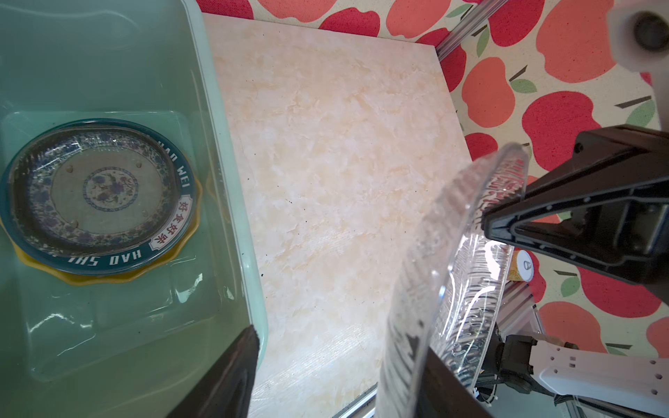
Does the gripper undershoot the yellow scalloped plate at pixel (73, 279) with its fingertips when it advances 22 centimeters in its pointing direction?
Answer: no
Picture the camera frozen in place: which way must the pale mint-green plastic bin at pixel (108, 350) move to reach the horizontal centre of the image?
Answer: right
With respect to the pale mint-green plastic bin at pixel (108, 350), does the yellow scalloped plate at pixel (73, 279) appear down or up in the frame?
Answer: up
